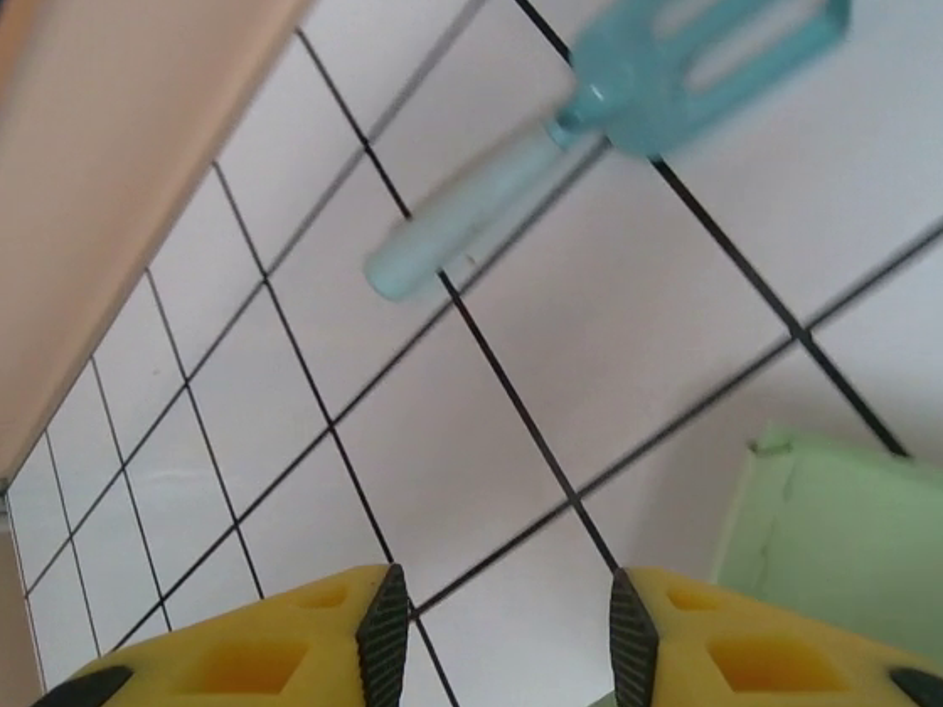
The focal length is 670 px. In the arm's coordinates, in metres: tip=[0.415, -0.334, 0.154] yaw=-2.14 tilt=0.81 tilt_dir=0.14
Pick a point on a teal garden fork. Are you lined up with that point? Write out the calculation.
Teal garden fork: pixel (687, 47)
Spot straight below the gripper: (760, 505)
Error right in the picture ≈ -0.014 m
Error up in the picture ≈ 0.155 m
Picture right, in the arm's axes = (cos(yaw), sin(yaw)) = (cos(-2.14), sin(-2.14)) = (-0.539, -0.842)
Picture up, in the arm's axes = (-sin(yaw), cos(yaw)) = (0.842, -0.539)
Move = error right × picture right + error up × picture up = -0.014 × (-0.539, -0.842) + 0.155 × (0.842, -0.539) = (0.138, -0.072) m
New position = tip + move = (0.415, -0.334) + (0.138, -0.072) = (0.553, -0.406) m
Distance to move = √(0.138² + (-0.072)²) = 0.156 m
Lined up (within 0.02 m)? 0.156 ≥ 0.02, so no
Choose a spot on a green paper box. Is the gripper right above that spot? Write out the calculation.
Green paper box: pixel (906, 536)
Spot straight below the gripper: (760, 505)
Error right in the picture ≈ 0.040 m
Error up in the picture ≈ -0.007 m
Picture right, in the arm's axes = (cos(yaw), sin(yaw)) = (cos(-2.14), sin(-2.14)) = (-0.539, -0.842)
Picture up, in the arm's axes = (-sin(yaw), cos(yaw)) = (0.842, -0.539)
Move = error right × picture right + error up × picture up = 0.040 × (-0.539, -0.842) + (-0.007) × (0.842, -0.539) = (-0.027, -0.030) m
New position = tip + move = (0.415, -0.334) + (-0.027, -0.030) = (0.388, -0.364) m
Distance to move = √((-0.027)² + (-0.030)²) = 0.040 m
Lined up (within 0.02 m)? 0.040 ≥ 0.02, so no
